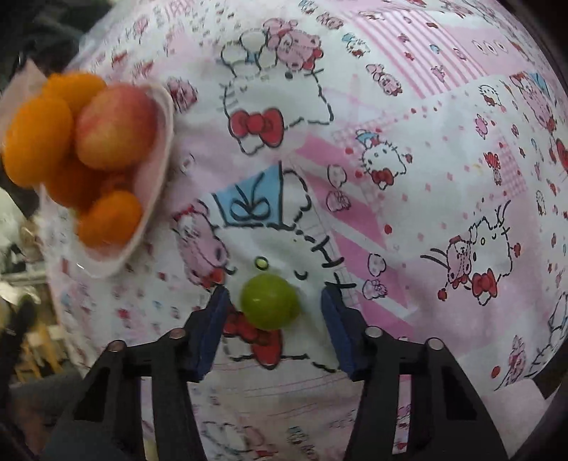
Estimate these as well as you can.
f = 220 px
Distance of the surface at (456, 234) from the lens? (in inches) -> Approximately 3.6 in.
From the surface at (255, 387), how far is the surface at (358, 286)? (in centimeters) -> Approximately 10.1 cm.
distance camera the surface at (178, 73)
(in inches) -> Roughly 6.2 in.
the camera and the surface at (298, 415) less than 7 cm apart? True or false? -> False
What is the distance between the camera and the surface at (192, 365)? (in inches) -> The surface at (192, 365) sits about 2.5 in away.
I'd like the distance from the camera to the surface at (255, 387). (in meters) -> It's roughly 0.128 m from the lens.
